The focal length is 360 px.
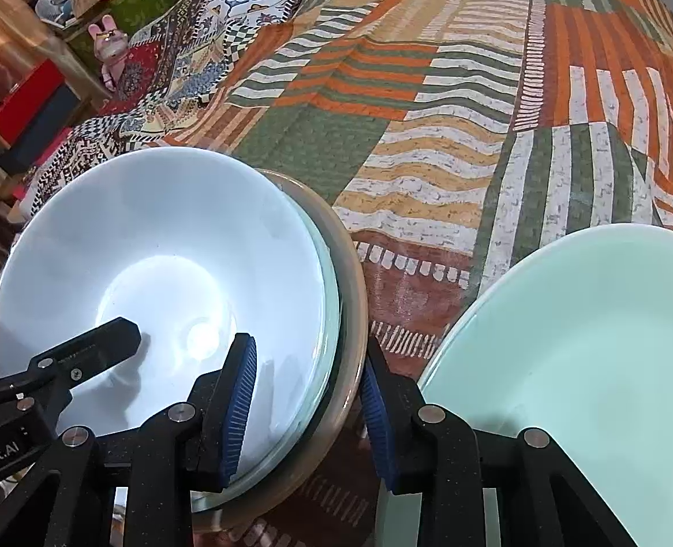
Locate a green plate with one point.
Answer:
[617, 367]

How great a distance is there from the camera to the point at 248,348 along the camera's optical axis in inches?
4.24

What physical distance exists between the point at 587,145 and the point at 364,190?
133 mm

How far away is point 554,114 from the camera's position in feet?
0.598

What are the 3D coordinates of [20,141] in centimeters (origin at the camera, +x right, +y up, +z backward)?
(-76.8, 32.2, -57.3)

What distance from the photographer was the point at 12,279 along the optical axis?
11.1 centimetres

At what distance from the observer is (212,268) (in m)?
0.158

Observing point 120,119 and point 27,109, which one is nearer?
point 120,119

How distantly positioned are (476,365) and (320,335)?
5.5 centimetres

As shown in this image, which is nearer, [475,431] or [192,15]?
[475,431]

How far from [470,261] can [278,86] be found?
0.236 m

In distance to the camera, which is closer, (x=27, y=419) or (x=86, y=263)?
(x=27, y=419)

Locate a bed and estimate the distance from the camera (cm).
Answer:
(513, 67), 22.7 cm

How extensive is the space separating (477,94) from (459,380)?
0.668 ft

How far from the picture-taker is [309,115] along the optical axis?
0.826 ft

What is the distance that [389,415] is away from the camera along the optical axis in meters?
0.082

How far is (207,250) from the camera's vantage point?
6.20 inches

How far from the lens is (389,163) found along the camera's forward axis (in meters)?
0.204

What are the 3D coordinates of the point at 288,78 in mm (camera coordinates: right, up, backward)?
(-41, 177, -289)
